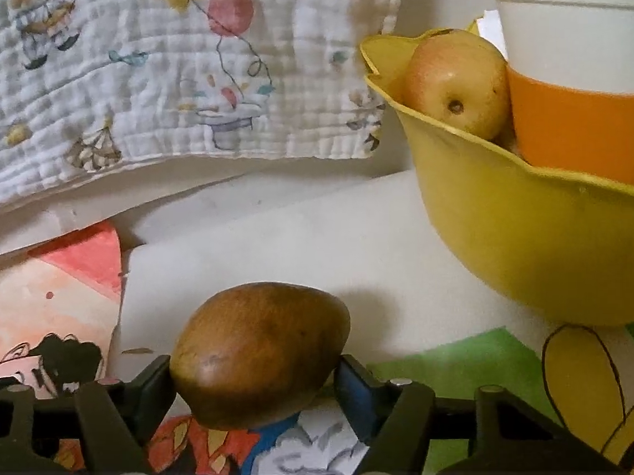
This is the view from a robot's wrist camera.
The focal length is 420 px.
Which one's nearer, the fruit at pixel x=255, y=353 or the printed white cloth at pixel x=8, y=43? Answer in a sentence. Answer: When the fruit at pixel x=255, y=353 and the printed white cloth at pixel x=8, y=43 are compared by distance to the camera, the closer is the fruit.
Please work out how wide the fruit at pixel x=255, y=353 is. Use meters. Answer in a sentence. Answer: The span of the fruit at pixel x=255, y=353 from edge to edge is 0.063 m.
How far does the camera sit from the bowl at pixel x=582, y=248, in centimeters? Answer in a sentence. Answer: The depth of the bowl at pixel x=582, y=248 is 10.4 cm.
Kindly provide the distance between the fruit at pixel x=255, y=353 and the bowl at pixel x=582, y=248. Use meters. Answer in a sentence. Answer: The distance from the fruit at pixel x=255, y=353 to the bowl at pixel x=582, y=248 is 0.111 m.
